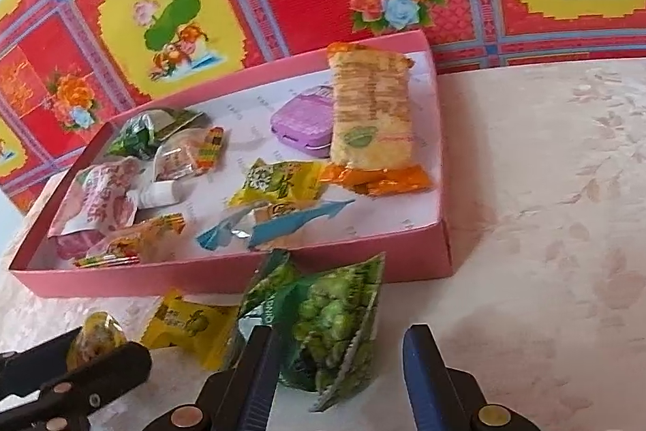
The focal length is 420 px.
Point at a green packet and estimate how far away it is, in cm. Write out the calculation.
Position in the image: (326, 314)
Edge pixels: (319, 273), (355, 393)
Apparent span = sqrt((355 - 319)^2 + (393 - 273)^2) = 125 px
Physical span ≈ 4.4 cm
Distance = focal length * physical span / apparent span = 420 * 4.4 / 125 = 14.8 cm
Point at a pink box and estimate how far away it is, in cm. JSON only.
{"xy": [416, 252], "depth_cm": 15.2}
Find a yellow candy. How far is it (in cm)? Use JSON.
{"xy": [200, 329], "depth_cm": 16.3}
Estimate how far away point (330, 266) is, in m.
0.158
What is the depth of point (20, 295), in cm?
25.3
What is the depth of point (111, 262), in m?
0.187
